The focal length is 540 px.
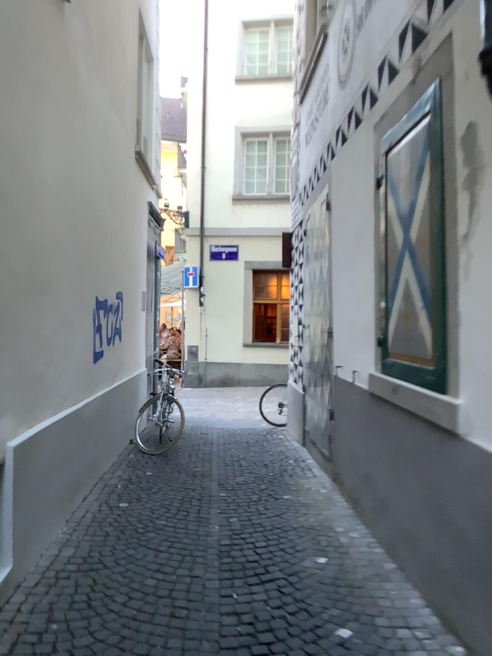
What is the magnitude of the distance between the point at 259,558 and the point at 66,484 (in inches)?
56.2

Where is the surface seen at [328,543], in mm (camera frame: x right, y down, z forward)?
(532, 1426, 3480)

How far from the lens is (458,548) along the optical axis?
2.35 metres

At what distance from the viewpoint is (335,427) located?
4793 millimetres

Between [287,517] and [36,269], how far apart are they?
96.5 inches

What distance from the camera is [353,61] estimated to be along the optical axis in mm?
4066

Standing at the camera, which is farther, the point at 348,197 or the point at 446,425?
the point at 348,197

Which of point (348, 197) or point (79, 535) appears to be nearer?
point (79, 535)

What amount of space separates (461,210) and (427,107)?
651mm

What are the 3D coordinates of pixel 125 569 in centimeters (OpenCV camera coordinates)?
(-67, 139, 304)

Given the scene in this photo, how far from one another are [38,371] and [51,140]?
1.41 meters

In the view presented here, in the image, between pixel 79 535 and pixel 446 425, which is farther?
pixel 79 535

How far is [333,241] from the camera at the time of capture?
190 inches

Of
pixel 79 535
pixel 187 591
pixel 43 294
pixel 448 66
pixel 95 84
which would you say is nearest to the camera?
pixel 448 66

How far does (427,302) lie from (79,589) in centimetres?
229

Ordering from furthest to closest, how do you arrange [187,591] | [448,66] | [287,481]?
[287,481]
[187,591]
[448,66]

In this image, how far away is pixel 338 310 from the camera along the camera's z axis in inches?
185

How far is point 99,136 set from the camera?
4758 millimetres

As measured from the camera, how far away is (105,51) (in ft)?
15.4

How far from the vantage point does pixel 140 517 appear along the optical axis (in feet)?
12.7

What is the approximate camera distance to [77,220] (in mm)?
4012

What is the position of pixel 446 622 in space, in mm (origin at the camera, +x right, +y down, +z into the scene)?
(906, 1362, 2449)

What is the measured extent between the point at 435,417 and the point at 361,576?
104cm
